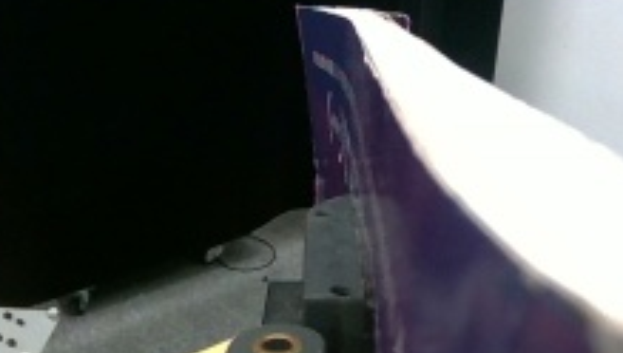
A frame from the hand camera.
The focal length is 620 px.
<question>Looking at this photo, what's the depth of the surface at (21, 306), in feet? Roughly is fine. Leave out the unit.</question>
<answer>5</answer>
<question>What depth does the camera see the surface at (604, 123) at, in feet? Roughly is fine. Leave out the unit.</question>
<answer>5</answer>
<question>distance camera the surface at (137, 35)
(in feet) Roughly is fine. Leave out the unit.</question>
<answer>4</answer>
